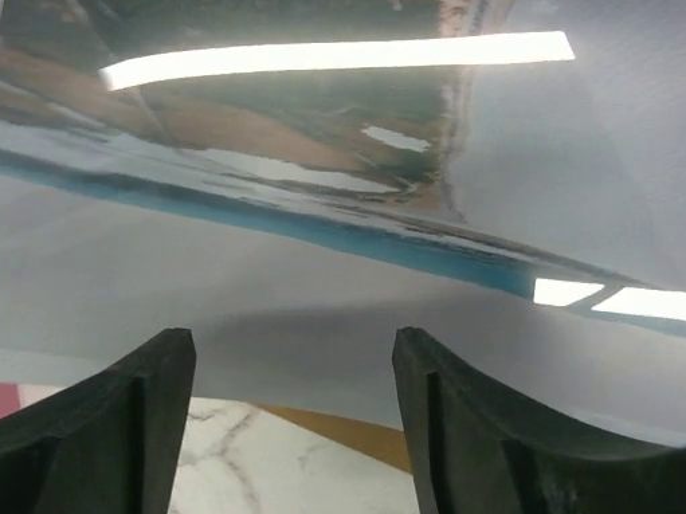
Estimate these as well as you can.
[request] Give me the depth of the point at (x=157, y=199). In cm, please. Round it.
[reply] about 19 centimetres
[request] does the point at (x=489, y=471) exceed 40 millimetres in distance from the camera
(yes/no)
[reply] yes
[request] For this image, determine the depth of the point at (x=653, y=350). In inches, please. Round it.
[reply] about 6 inches
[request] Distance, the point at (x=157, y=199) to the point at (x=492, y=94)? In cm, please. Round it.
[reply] about 12 centimetres
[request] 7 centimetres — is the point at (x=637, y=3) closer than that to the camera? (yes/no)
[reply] no
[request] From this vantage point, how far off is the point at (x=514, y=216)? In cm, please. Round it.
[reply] about 15 centimetres
